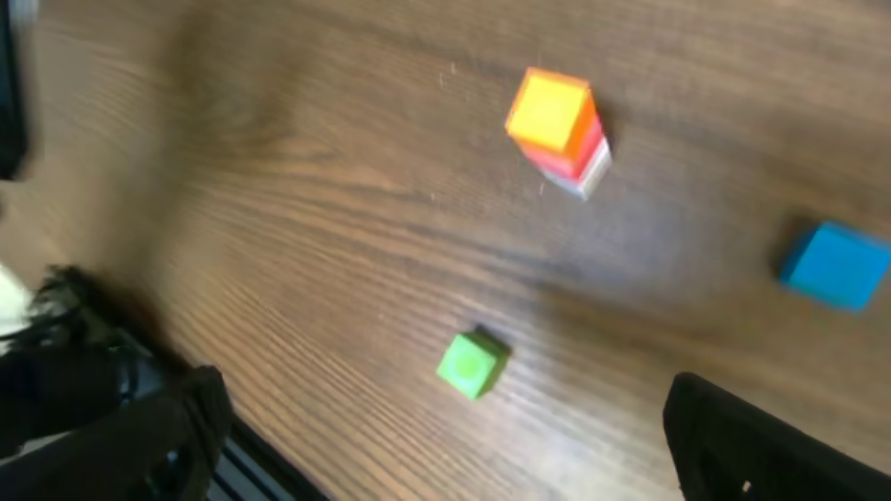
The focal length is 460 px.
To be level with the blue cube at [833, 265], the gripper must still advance 9cm.
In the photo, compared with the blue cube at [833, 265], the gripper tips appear lower.
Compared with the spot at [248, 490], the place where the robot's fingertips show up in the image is higher.
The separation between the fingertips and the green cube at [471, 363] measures 14cm.
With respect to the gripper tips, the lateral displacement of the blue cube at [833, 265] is 15cm right.
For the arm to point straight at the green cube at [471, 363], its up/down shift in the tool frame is 9cm down.
